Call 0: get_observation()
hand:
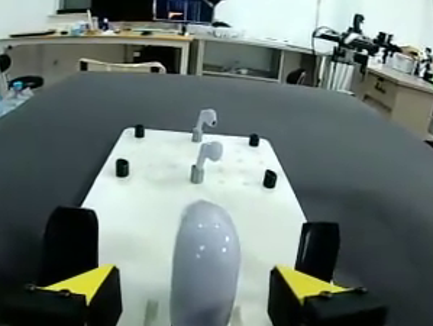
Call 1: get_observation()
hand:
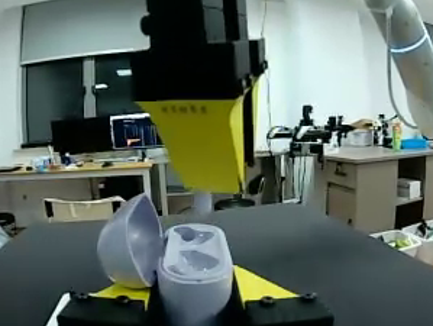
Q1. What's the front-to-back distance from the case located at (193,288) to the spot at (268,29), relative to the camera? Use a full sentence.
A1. Subtracting the depth of the case located at (193,288) from that of the spot at (268,29) gives 286.7cm.

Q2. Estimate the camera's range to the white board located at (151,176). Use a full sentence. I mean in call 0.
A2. The white board located at (151,176) is at a depth of 24.5cm.

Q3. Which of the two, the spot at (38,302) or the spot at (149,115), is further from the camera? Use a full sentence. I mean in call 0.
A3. As for the spot at (38,302) and the spot at (149,115), the farther away is the spot at (149,115).

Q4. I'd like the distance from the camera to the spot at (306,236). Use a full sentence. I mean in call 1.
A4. The z-distance from the camera to the spot at (306,236) is 52.0cm.

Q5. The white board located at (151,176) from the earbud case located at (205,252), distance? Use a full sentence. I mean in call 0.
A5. The 3D distance between the white board located at (151,176) and the earbud case located at (205,252) comes to 15.9cm.

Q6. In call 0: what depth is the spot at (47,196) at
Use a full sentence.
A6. In camera coordinates, the spot at (47,196) has a depth of 20.9cm.

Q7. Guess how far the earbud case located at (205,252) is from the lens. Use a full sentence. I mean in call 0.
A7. The photo places the earbud case located at (205,252) at a depth of 9.5cm.

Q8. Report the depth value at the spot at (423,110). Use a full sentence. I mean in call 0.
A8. Seen from the camera, the spot at (423,110) lies at a depth of 158.3cm.

